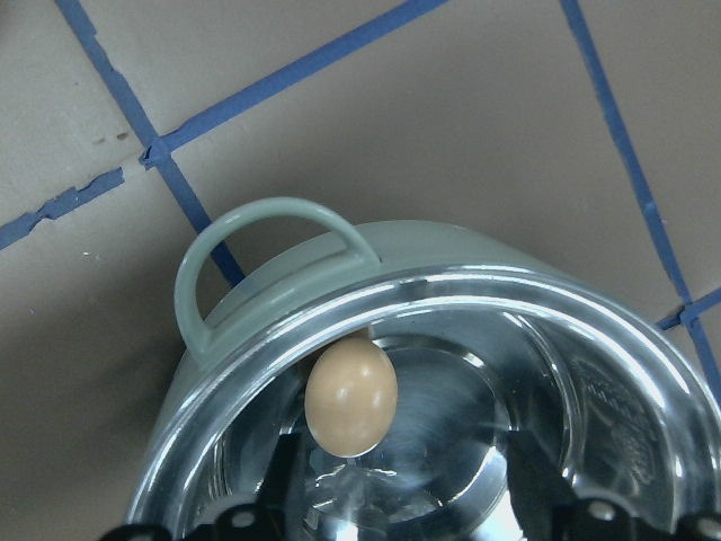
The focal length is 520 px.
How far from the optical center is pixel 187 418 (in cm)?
18.1

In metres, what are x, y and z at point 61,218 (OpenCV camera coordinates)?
(-0.160, -0.027, 0.274)

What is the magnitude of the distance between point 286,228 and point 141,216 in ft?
0.254

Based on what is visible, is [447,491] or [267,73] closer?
[267,73]

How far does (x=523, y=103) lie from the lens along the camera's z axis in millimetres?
307

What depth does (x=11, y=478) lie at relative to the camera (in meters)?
0.292

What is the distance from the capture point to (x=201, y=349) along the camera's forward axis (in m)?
0.209

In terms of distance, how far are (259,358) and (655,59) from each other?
0.297 m

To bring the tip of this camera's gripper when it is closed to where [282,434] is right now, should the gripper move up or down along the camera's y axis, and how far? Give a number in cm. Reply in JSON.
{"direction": "down", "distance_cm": 3.1}

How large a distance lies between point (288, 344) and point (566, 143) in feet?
0.735

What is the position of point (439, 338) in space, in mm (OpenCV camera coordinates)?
(42, 39, 294)

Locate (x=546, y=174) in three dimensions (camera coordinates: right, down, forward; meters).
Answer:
(0.110, -0.058, 0.316)

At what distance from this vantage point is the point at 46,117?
26.6 centimetres

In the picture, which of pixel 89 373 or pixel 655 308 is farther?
pixel 655 308

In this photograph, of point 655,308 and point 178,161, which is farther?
point 655,308

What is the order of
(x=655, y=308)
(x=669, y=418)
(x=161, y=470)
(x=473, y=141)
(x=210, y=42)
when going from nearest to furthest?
(x=161, y=470) → (x=669, y=418) → (x=210, y=42) → (x=473, y=141) → (x=655, y=308)

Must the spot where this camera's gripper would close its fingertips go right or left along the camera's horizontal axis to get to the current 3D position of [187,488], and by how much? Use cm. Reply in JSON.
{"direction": "left", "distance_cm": 7.6}

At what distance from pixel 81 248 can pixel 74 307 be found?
0.032m

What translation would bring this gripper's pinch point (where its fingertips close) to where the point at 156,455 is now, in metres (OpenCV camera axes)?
(-0.085, 0.007, 0.021)

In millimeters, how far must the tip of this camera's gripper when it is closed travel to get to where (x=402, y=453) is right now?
152

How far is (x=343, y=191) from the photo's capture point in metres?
0.297

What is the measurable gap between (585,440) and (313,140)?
8.63 inches

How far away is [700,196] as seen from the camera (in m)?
0.336

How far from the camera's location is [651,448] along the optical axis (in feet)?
0.758

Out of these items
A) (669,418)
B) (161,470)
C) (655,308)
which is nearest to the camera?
(161,470)

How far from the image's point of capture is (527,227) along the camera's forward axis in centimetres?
32.0

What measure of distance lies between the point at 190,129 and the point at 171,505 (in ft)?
0.608
